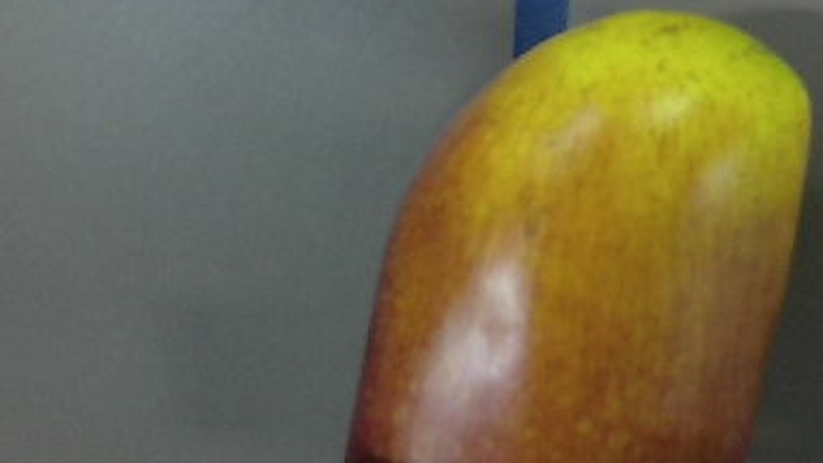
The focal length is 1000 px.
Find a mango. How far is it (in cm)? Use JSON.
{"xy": [582, 352], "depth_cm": 13.2}
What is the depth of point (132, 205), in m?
0.201
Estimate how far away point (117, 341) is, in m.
0.208
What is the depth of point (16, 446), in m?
0.218
